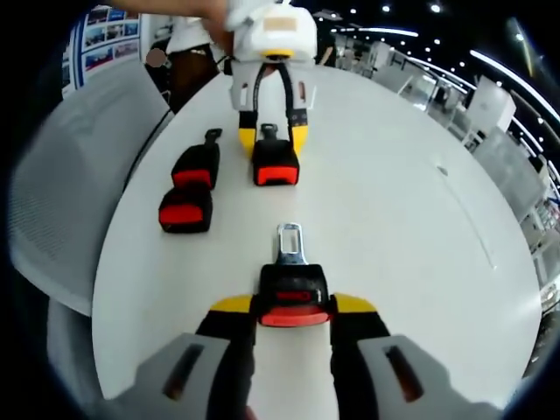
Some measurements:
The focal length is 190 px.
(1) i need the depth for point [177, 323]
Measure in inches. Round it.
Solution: 4 inches
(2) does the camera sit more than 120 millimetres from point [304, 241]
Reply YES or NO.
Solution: YES
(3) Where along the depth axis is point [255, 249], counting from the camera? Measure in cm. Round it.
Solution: 16 centimetres
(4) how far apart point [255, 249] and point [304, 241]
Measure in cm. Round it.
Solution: 5 centimetres
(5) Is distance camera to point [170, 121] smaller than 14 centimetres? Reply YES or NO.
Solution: NO
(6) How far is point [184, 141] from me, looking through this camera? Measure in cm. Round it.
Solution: 26 centimetres
